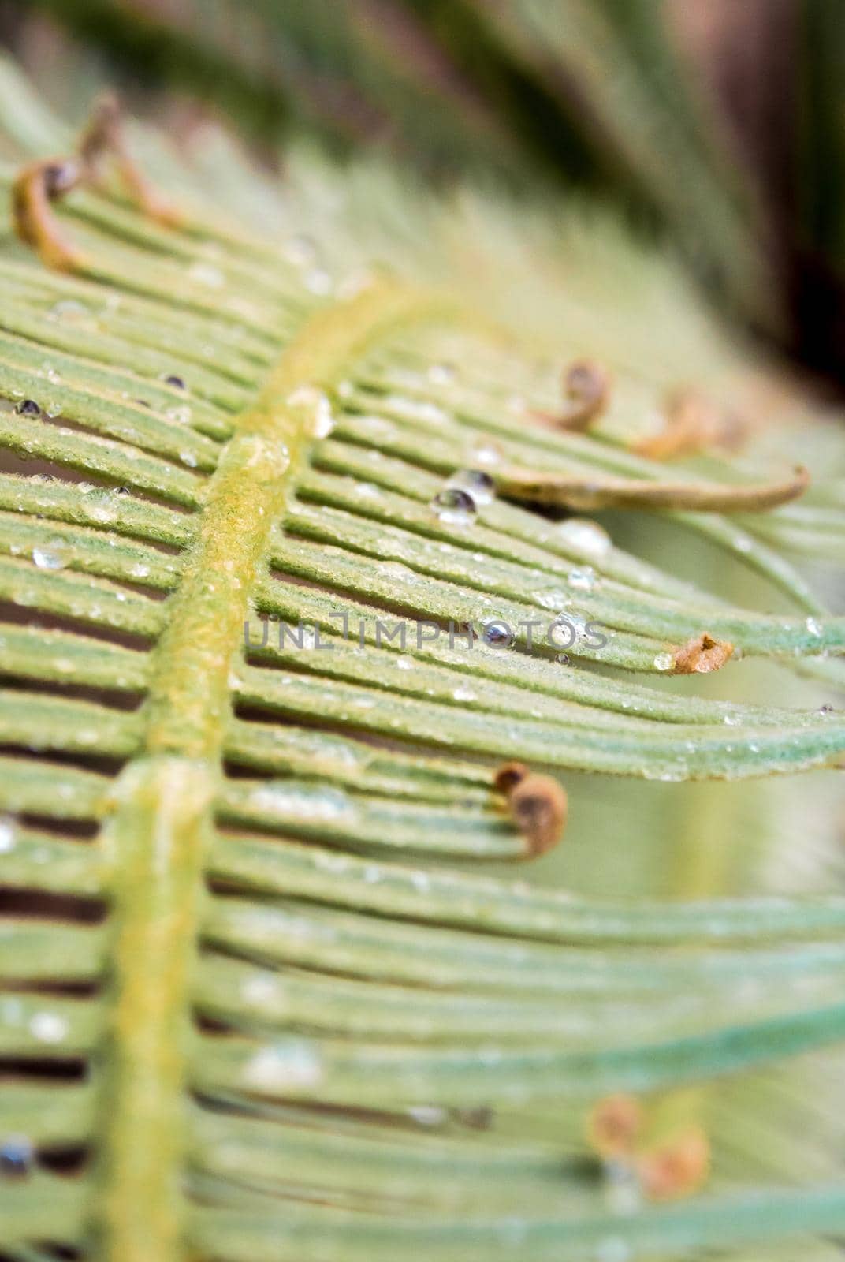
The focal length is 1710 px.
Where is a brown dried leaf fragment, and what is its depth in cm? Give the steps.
Location: (647, 492)
Edges: (496, 487), (798, 495)
Size in the image = sqrt((798 - 496)**2 + (495 - 487)**2) = 302 px
Physical size ~ 3.5 cm
Distance = focal length * physical size / size in the image = 1710 * 3.5 / 302 = 19.8 cm
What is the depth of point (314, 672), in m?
0.16
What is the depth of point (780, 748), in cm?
16.1
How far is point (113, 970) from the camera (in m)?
0.14
